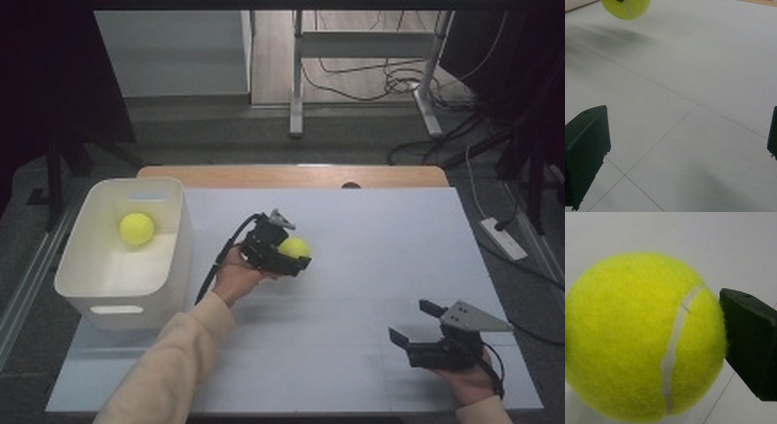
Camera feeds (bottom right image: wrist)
Depth estimate for the held tennis ball at (642, 338), please. Give it in inches.
3.1 in
What's the camera's distance to pixel (658, 347)? Give it in inches.
3.2 in
How much distance separates the camera from pixel (611, 307)? Give it in inches.
3.2 in
is pixel (767, 234) behind pixel (704, 389) depth-wise
Answer yes or no.
yes
How far does pixel (612, 382) lie from the point of view of this shot? Give it in inches.
3.2 in
At what distance from the camera does pixel (755, 306) appear? Give it in inches.
3.9 in
